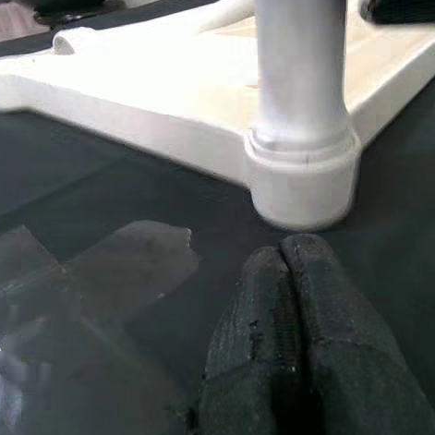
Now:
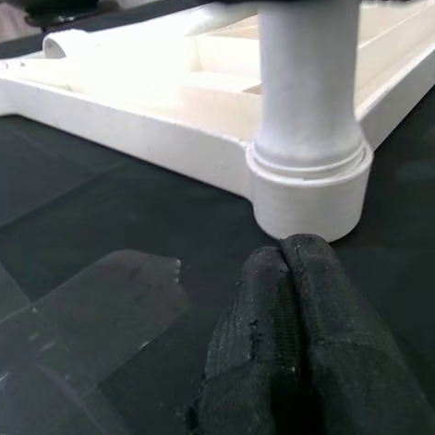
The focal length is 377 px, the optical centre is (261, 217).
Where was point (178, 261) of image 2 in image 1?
[189, 230]
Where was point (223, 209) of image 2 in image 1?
[230, 186]
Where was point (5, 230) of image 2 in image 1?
[31, 205]
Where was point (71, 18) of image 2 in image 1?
[78, 17]
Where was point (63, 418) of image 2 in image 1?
[94, 352]
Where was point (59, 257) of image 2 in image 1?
[82, 227]
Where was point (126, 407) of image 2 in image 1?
[148, 343]
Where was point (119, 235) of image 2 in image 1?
[135, 209]
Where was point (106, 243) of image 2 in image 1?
[124, 215]
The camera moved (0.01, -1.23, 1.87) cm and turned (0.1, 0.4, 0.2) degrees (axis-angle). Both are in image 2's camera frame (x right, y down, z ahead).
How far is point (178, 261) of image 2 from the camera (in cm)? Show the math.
Same point in image 1: (189, 230)
Lens distortion: small
Corrected for the turn = (189, 230) rotated by (-0.1, -0.4, -0.2) degrees = (186, 231)
Disparity in y = 231 - 261 = -30 px
Pixels from centre = 231 - 217 = 14 px
Depth = (focal length * move down - pixels from centre * move ahead) / disparity = (377 * (-1.23) - 14 * 1.87) / (-30) = (-463.71 - 26.18) / (-30) = -489.89 / (-30) = 16.3 cm
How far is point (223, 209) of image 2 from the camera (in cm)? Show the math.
Same point in image 1: (230, 186)
Lens distortion: small
Corrected for the turn = (230, 186) rotated by (-0.1, -0.4, -0.2) degrees = (227, 187)
Disparity in y = 187 - 209 = -22 px
Pixels from centre = 187 - 217 = -30 px
Depth = (focal length * move down - pixels from centre * move ahead) / disparity = (377 * (-1.23) - (-30) * 1.87) / (-22) = (-463.71 - (-56.1)) / (-22) = -407.61 / (-22) = 18.5 cm
